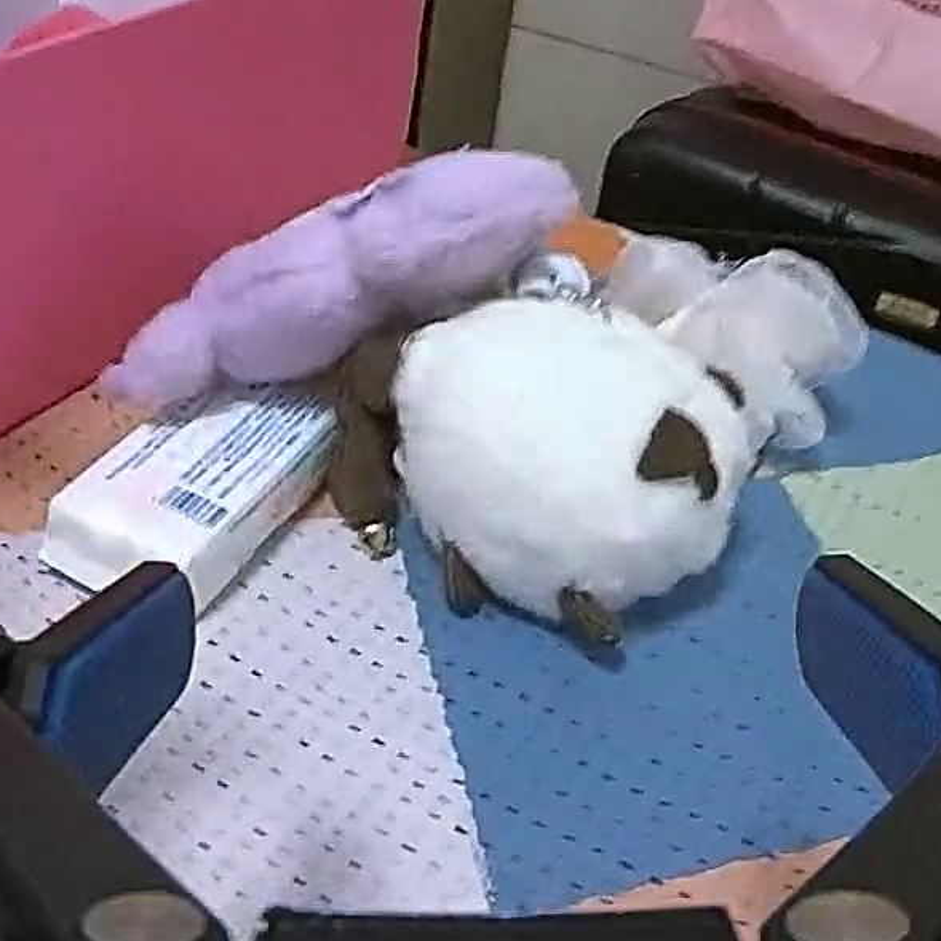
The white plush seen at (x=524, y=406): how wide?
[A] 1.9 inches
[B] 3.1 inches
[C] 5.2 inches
[B]

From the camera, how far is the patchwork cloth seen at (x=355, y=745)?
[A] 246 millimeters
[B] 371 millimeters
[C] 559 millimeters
[A]

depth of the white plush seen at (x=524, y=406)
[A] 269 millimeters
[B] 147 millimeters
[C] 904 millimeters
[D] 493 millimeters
[A]

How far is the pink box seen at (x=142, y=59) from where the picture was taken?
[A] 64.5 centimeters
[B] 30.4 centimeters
[B]

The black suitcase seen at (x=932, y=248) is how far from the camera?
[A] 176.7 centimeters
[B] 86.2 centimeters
[B]

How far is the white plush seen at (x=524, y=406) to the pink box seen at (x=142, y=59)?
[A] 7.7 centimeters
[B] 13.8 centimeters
[B]

